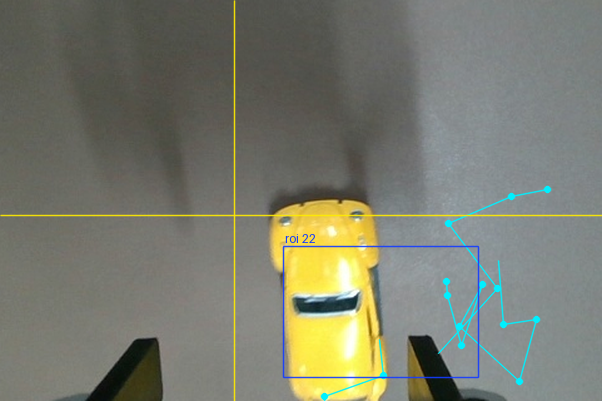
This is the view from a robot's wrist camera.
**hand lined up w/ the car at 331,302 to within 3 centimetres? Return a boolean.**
true

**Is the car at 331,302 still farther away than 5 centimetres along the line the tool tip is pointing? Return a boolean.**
false

